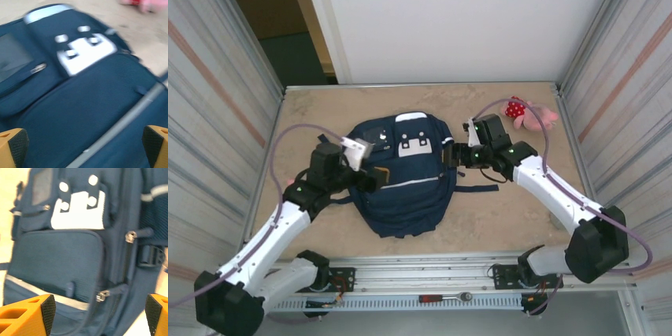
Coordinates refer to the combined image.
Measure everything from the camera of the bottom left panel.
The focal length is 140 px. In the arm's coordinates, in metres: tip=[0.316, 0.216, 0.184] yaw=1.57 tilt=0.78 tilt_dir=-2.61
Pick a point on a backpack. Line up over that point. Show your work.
Backpack: at (58, 259)
Spot straight below the gripper: (137, 290)
Gap right in the picture: about -0.115 m
Gap up in the picture: about 0.049 m
Picture right, in the arm's axes = (cos(yaw), sin(yaw)) = (cos(1.57), sin(1.57)) = (0.001, 1.000)
Picture up, in the arm's axes = (-sin(yaw), cos(yaw)) = (-1.000, 0.001)
Move = gap right * picture right + gap up * picture up = -0.115 * (0.001, 1.000) + 0.049 * (-1.000, 0.001) = (-0.049, -0.115) m
Goal = tip + move = (0.316, 0.216) + (-0.049, -0.115) = (0.267, 0.101) m
Length of the move = sqrt((-0.049)^2 + (-0.115)^2) = 0.125 m
Already lined up (within 0.02 m)? 0.125 >= 0.02, so no
